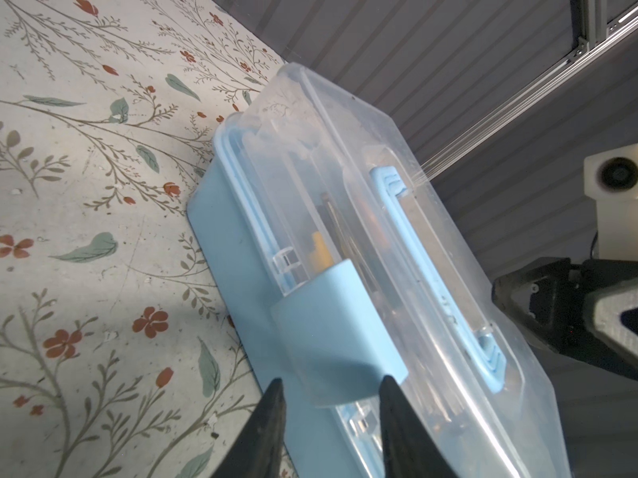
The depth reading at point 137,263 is 16.7 centimetres.
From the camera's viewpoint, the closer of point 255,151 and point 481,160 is point 255,151.
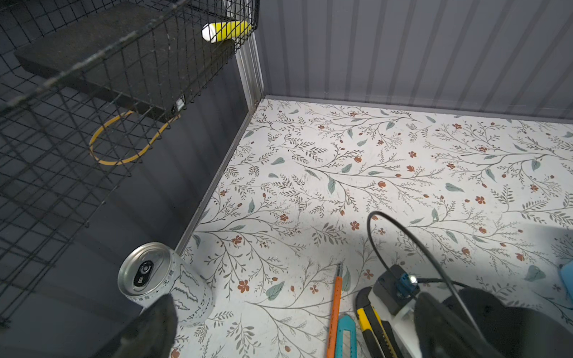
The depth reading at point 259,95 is 72.3 centimetres.
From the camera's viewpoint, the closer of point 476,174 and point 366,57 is point 476,174.
